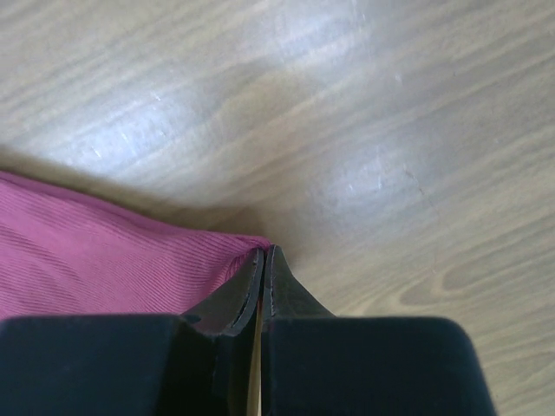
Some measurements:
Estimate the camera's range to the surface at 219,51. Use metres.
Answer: 0.140 metres.
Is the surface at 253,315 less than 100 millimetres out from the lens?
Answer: Yes.
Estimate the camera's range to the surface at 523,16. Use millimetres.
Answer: 139 millimetres.
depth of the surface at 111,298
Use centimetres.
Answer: 17.9 centimetres.
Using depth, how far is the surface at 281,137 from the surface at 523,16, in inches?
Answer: 4.3 inches.
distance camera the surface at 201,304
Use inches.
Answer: 3.4 inches.
